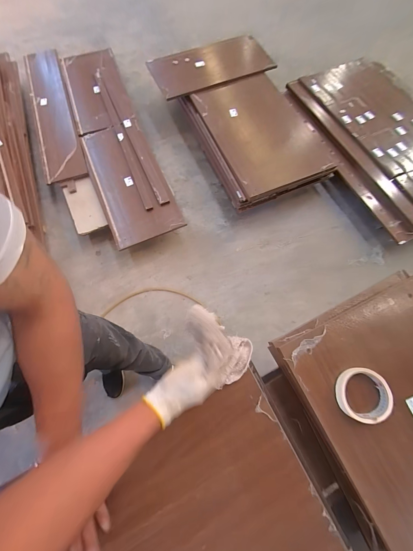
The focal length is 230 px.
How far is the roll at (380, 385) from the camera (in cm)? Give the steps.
Edge pixels: (335, 396), (393, 396)
Real span ~ 10.9 cm
Apparent span = 393 - 335 = 58 px
Distance from the camera = focal length * real span / apparent span = 230 * 10.9 / 58 = 43.2 cm
